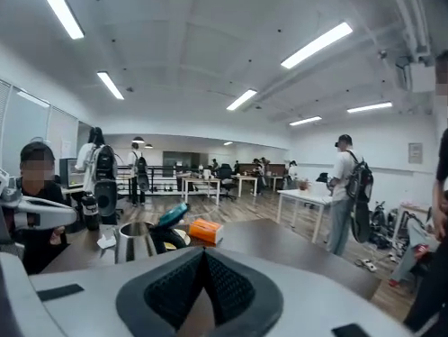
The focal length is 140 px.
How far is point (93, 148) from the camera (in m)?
1.147
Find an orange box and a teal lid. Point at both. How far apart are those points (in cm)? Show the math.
Orange box: pixel (207, 231), depth ~ 55.2 cm
Teal lid: pixel (171, 218), depth ~ 26.6 cm
Offset in the image plane ~ 14.3 cm
Depth offset = 55.2 - 26.6 = 28.6 cm
Distance = sqrt(offset in the image plane**2 + depth offset**2) = sqrt(14.3**2 + 28.6**2) = 32.0 cm
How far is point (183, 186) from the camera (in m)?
4.175
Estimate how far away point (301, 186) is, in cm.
189.7
